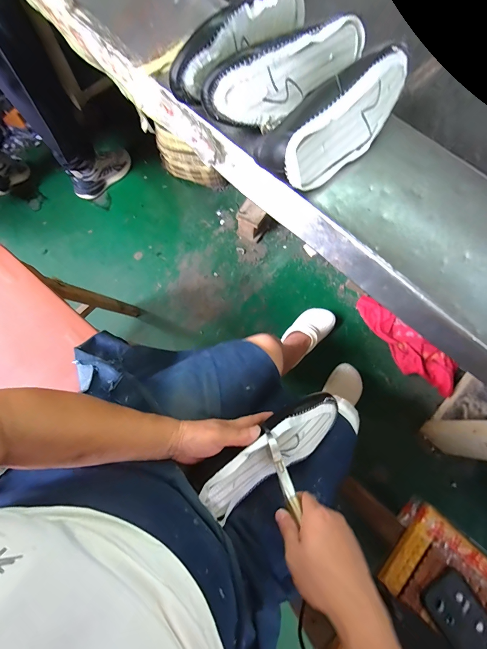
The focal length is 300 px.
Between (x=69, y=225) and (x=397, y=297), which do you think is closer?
(x=397, y=297)

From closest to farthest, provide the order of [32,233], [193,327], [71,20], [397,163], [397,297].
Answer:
[397,297] → [397,163] → [71,20] → [193,327] → [32,233]

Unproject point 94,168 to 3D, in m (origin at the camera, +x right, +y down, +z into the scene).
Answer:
(-0.604, -0.630, 1.213)

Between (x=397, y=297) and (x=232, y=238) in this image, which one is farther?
(x=232, y=238)

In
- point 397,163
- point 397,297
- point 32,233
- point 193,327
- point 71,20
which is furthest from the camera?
point 32,233

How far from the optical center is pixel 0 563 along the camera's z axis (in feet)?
0.600

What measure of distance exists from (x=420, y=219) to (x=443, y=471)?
98.2 cm

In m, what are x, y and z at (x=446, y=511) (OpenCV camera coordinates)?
(0.686, 0.630, 1.012)

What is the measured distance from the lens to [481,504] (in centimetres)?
98.4

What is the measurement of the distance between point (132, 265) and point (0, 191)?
1.815 feet

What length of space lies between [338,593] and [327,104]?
1.756 ft

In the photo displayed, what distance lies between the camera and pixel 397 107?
0.534 m

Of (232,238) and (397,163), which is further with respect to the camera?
(232,238)

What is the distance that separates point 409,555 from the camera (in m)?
0.509

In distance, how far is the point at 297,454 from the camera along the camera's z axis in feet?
1.500

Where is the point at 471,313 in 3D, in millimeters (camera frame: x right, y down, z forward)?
(285, -14, 374)

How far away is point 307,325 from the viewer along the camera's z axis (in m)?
1.059

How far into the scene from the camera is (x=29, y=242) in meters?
1.228

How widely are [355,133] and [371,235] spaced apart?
0.471 ft

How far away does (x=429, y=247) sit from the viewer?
0.409 m

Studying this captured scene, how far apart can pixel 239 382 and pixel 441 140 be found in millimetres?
540

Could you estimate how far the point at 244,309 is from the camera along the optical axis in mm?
1118

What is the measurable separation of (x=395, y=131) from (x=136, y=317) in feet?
3.118
